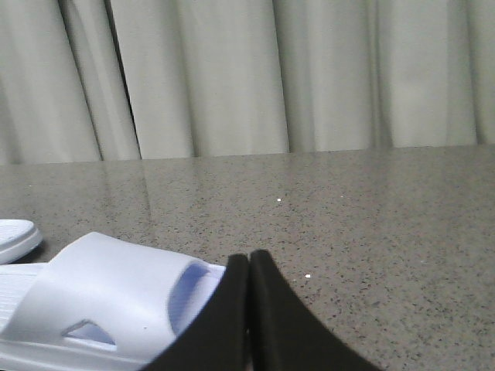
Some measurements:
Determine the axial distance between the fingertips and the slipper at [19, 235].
The slipper at [19, 235]: 21.3cm.
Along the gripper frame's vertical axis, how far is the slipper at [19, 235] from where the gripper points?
Move 10.1cm down.
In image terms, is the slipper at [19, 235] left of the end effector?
yes
